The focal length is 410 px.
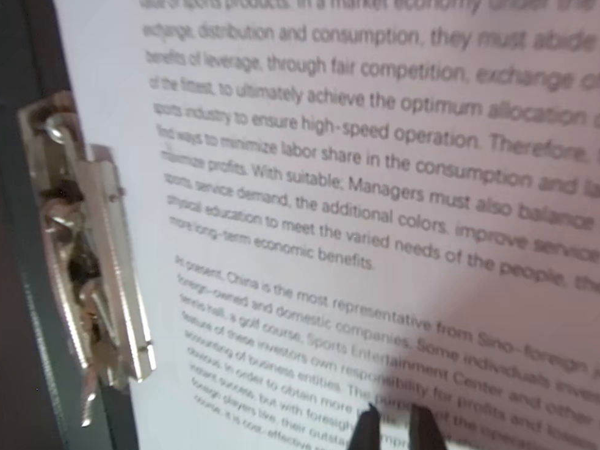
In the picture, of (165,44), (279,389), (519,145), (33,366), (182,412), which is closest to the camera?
(519,145)

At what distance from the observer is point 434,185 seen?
7.3 centimetres

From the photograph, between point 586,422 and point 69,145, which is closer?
point 586,422

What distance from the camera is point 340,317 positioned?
0.317 ft

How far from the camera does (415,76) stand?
6.7 centimetres

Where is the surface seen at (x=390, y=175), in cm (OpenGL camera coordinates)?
(1.8, 0.9, -7.7)

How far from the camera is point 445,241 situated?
7.6 centimetres

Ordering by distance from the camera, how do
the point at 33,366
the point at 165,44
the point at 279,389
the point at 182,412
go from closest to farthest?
the point at 165,44
the point at 279,389
the point at 182,412
the point at 33,366

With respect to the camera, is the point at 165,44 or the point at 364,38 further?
the point at 165,44

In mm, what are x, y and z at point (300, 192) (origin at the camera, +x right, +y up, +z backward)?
(1, 7, -89)

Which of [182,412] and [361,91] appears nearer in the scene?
[361,91]

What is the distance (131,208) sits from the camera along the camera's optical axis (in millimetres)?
120

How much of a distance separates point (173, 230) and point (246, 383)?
43 millimetres

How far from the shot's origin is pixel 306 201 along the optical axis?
89 mm

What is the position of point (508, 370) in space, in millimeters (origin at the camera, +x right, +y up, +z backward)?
(42, -28, -78)

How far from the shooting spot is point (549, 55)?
55 millimetres

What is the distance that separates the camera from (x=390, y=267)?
0.085 m

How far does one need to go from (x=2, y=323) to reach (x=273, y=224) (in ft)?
0.460

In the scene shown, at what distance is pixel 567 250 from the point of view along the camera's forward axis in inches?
2.53

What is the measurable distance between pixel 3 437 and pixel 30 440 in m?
0.027

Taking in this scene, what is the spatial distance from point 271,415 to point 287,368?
0.018 metres

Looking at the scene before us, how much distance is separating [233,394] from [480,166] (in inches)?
3.69

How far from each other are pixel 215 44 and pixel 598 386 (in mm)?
97
